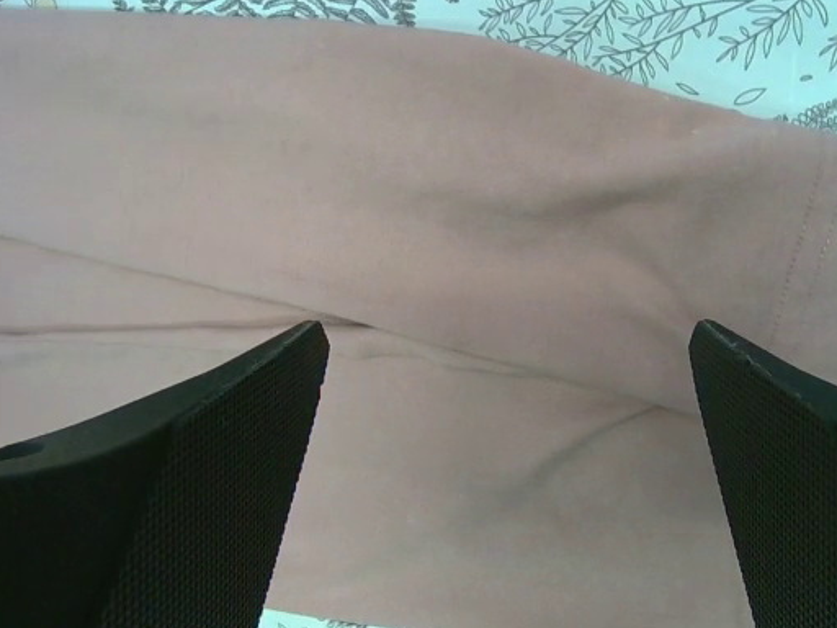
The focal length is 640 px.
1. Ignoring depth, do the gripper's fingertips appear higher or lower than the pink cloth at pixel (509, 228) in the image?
lower
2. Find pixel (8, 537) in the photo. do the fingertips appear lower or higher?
higher
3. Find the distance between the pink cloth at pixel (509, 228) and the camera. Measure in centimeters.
roughly 21.2 cm
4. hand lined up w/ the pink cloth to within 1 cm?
no
